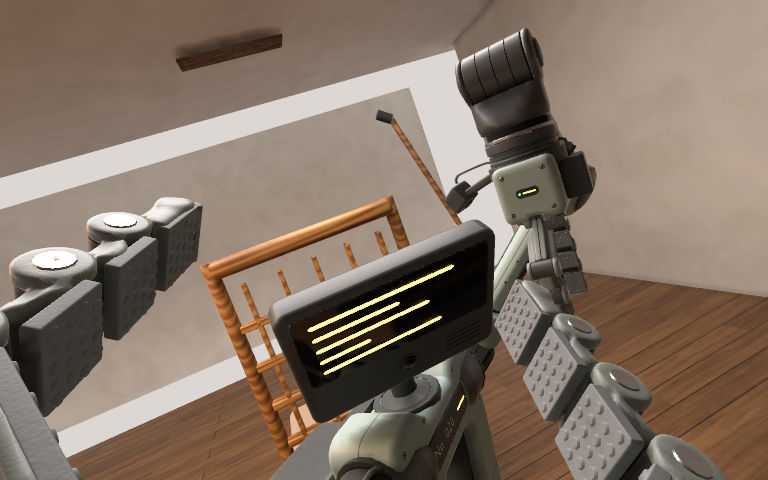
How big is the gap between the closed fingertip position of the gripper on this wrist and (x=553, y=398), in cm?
7.6

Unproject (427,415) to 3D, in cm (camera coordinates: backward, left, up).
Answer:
(-52.6, -5.7, -23.2)

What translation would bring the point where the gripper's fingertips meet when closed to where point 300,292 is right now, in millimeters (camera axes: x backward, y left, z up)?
(-248, 75, -42)

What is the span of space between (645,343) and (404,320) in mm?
2527

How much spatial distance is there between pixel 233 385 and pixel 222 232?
6.463ft

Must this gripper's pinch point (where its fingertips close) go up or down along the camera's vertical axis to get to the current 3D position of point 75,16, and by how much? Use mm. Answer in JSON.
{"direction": "up", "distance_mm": 1071}

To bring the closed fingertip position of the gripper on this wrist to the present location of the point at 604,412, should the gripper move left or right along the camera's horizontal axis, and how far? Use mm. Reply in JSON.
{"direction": "right", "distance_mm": 62}

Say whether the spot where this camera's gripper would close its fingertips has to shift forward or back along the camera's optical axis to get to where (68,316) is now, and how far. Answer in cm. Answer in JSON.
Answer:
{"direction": "back", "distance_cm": 7.1}

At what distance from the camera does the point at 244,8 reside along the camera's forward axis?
7.632 feet

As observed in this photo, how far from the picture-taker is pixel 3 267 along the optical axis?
4549 mm

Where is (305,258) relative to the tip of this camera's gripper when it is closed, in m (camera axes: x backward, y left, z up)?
(-5.316, 1.068, -0.243)

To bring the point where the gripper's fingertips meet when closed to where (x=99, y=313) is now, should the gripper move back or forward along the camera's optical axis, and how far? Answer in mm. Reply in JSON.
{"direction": "back", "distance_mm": 60}

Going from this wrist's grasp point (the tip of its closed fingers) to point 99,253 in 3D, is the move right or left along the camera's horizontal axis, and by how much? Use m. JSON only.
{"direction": "left", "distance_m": 0.060}

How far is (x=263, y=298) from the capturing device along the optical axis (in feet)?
17.483

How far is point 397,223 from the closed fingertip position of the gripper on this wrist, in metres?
1.279

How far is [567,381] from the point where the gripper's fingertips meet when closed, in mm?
76

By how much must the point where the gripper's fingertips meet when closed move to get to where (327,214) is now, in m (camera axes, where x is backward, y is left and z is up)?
(-5.382, 0.776, 0.365)

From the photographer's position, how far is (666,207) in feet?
9.149

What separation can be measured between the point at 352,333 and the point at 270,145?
5.277 meters

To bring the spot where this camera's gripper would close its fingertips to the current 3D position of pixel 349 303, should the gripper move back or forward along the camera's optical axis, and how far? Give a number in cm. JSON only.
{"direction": "forward", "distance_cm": 24.9}
